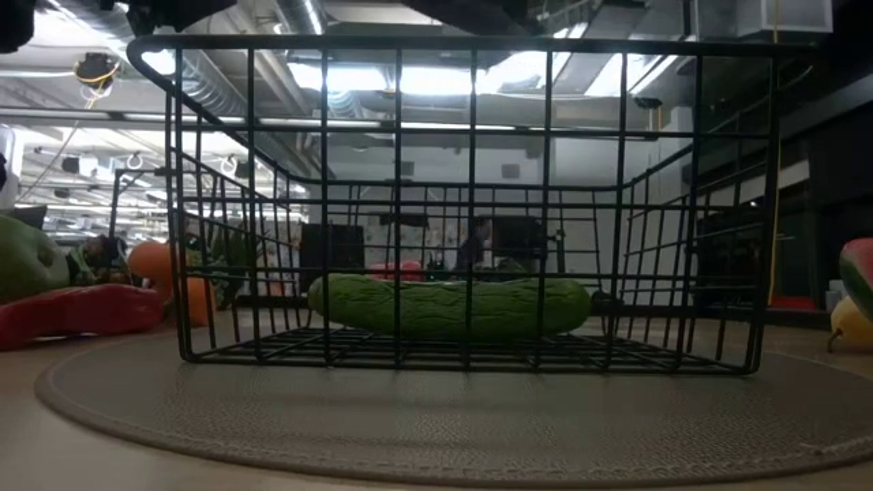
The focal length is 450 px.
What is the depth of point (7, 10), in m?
0.385
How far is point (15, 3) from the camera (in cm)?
39.1
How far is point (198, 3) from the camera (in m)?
0.505
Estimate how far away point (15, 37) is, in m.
0.400
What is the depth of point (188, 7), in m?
0.497
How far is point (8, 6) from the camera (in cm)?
38.5
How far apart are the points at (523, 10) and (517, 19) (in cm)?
0.9
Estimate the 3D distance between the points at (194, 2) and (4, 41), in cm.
18.0
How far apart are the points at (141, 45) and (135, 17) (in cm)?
3.2
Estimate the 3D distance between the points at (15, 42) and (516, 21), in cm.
46.1
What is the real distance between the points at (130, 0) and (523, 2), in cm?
38.2
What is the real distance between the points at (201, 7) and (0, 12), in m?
0.179
